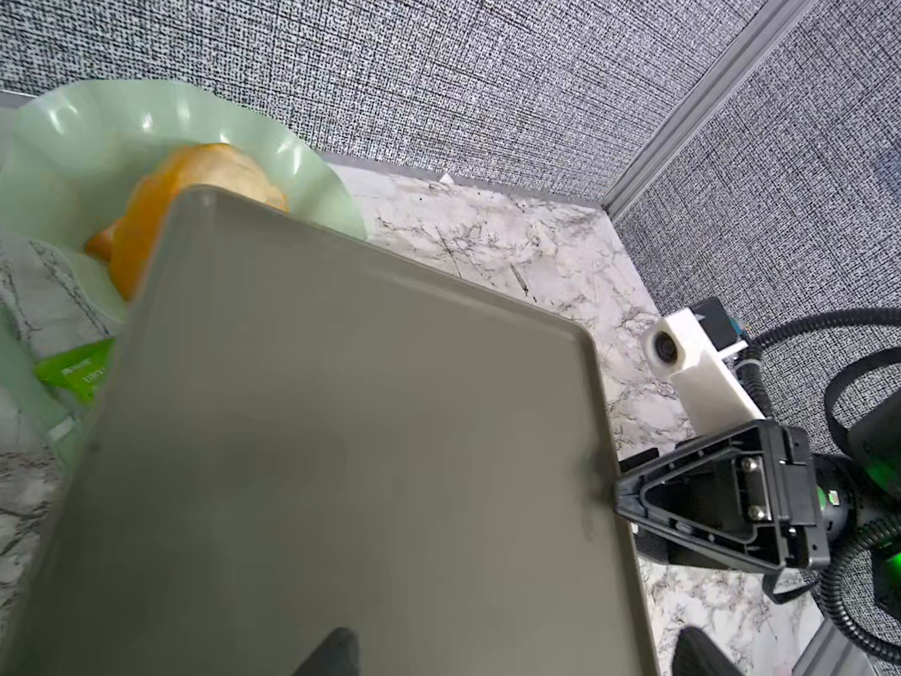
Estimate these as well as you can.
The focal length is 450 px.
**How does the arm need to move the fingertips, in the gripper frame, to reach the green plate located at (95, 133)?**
Left by 29.5 cm, up by 9.4 cm, forward by 30.6 cm.

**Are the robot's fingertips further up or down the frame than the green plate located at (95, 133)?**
Down.

